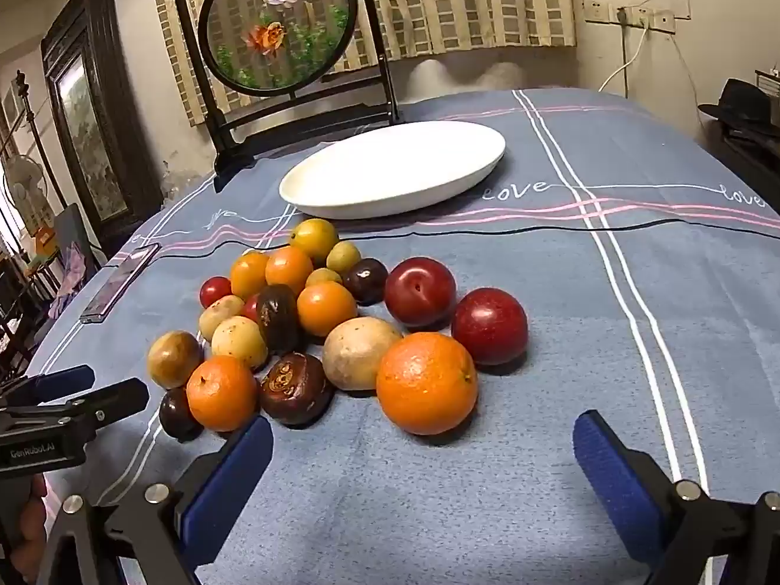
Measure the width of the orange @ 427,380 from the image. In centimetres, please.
Maybe 4.3 centimetres.
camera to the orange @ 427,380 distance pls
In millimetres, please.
Depth: 141 millimetres.
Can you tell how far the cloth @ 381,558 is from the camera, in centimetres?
About 12.2 centimetres from the camera.
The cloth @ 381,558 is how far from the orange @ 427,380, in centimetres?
I get 7.8 centimetres.
